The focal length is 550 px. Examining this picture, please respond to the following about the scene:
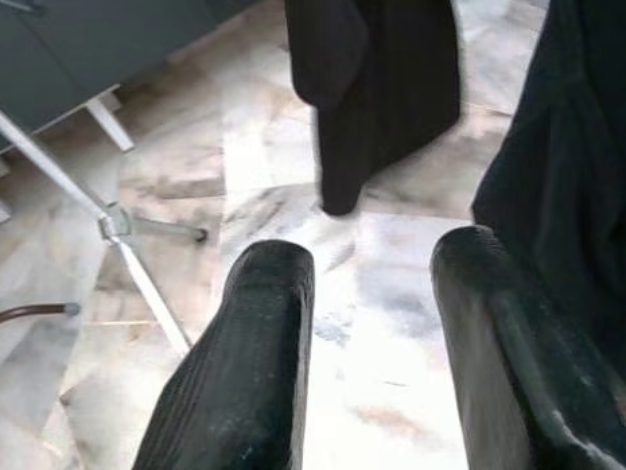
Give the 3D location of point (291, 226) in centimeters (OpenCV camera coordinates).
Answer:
(-4.1, -1.6, 107.8)

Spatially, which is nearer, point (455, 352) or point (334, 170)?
point (455, 352)

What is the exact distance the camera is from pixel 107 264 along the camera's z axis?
1200mm

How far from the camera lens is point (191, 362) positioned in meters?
0.066

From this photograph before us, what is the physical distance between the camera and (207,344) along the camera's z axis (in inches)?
2.63

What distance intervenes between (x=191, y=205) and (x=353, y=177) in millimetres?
448

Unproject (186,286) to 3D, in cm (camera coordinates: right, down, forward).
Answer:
(-24.7, 10.0, 108.1)

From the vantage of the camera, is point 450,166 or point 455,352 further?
point 450,166

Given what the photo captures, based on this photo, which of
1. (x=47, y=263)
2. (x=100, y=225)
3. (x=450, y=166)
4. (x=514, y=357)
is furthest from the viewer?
(x=47, y=263)

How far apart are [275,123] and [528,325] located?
1.277 metres

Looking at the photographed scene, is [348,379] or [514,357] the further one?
[348,379]

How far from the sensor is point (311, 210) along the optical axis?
108.7 cm

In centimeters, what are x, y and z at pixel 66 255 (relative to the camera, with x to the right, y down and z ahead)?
(-56.3, 4.6, 127.0)

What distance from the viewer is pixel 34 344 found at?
112.7 cm

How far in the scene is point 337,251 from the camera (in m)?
1.001

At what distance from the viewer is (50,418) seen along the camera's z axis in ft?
3.269

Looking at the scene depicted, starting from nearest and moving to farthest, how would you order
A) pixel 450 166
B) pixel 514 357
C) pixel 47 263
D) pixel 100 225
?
1. pixel 514 357
2. pixel 100 225
3. pixel 450 166
4. pixel 47 263

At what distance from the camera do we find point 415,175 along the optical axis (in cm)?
104.7

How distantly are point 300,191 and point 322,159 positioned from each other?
0.258m

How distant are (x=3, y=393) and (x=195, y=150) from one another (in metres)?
0.662

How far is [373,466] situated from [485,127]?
669mm

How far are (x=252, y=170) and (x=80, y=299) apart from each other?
0.455 m

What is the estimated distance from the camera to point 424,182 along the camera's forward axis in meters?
1.030
